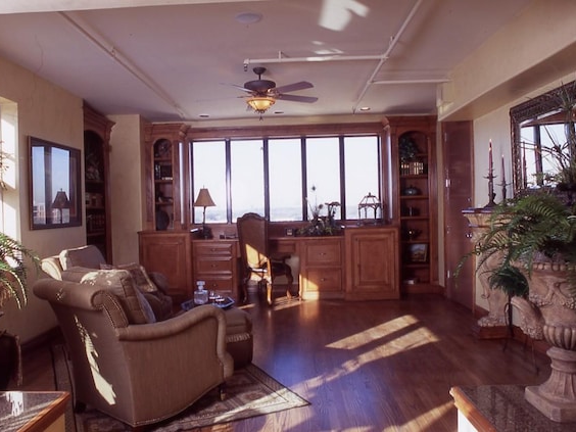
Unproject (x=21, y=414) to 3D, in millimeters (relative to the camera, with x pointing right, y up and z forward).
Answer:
(-813, -605, 1363)

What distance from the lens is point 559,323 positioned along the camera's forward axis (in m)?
1.20

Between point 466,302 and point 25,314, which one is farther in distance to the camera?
point 466,302

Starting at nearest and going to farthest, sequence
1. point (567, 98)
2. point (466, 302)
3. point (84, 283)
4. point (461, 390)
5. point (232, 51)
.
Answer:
point (461, 390) < point (84, 283) < point (567, 98) < point (232, 51) < point (466, 302)

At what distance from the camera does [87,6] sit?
229 cm

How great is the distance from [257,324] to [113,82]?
10.2ft

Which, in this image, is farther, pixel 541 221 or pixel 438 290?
pixel 438 290

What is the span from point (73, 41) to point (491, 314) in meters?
4.46

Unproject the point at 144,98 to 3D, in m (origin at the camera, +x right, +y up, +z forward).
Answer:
(-1.79, 1.47, 5.59)

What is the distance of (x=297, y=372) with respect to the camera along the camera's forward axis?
139 inches

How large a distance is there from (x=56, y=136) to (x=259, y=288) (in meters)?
3.64

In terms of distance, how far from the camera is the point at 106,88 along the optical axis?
508cm

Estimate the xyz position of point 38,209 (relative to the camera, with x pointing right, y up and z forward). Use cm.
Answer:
(-247, 6, 442)

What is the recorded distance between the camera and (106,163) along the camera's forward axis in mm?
6305

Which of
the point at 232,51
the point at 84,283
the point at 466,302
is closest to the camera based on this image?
the point at 84,283

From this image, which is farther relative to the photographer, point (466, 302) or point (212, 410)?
point (466, 302)

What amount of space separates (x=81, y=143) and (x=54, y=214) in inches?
42.7

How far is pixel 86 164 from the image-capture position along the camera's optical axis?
19.9ft

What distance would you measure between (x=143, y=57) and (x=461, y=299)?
457 centimetres

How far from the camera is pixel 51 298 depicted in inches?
103

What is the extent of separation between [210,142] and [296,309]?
122 inches

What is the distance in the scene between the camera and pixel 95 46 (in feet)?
12.3

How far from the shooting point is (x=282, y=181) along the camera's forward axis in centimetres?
716
